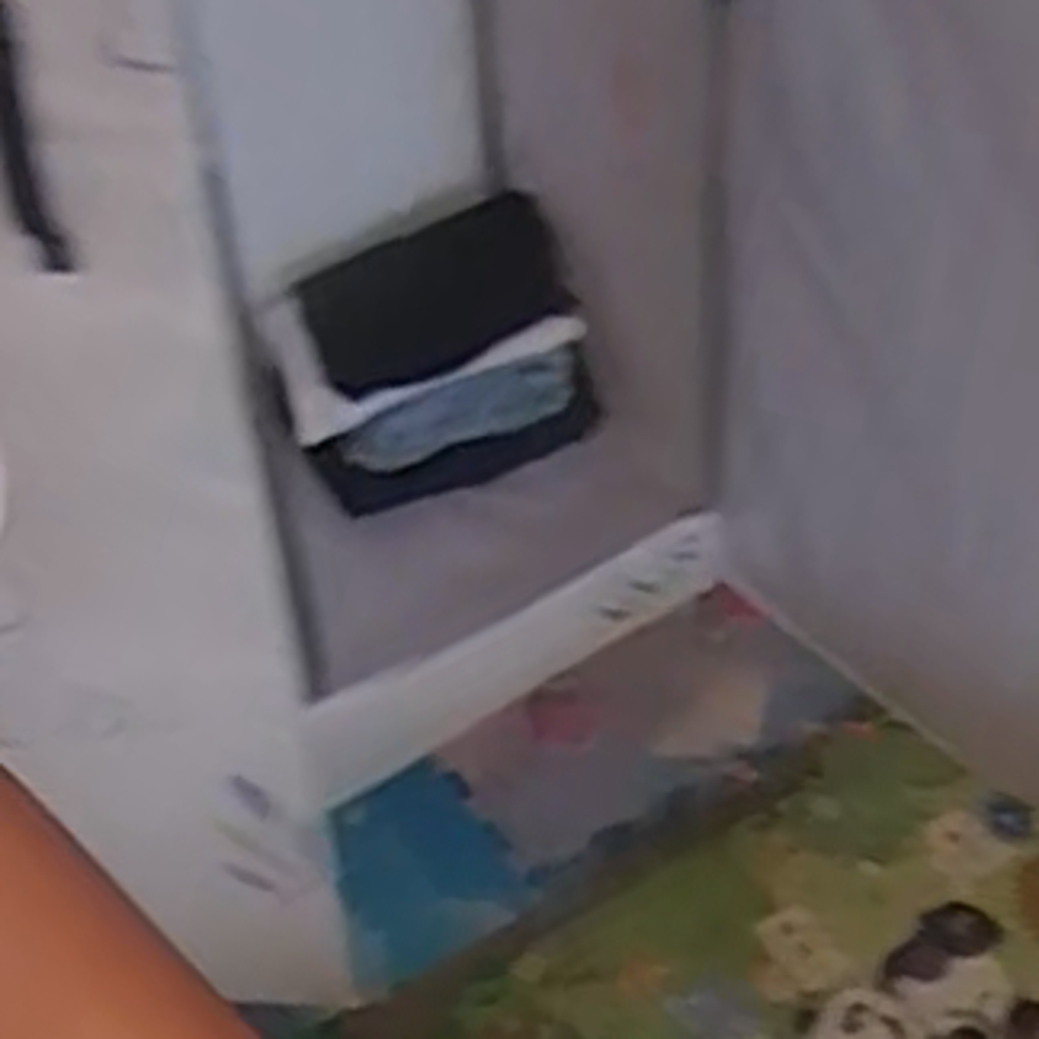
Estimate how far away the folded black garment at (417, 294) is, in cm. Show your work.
Endpoints: (314, 347), (556, 246)
Physical span ≈ 26.2 cm
Span in the image = √((556 − 314)² + (347 − 246)²) = 262 px
Focal length ≈ 1850 px
Depth = focal length × physical span ÷ span in the image = 1850 × 26.2 ÷ 262 = 185.0 cm
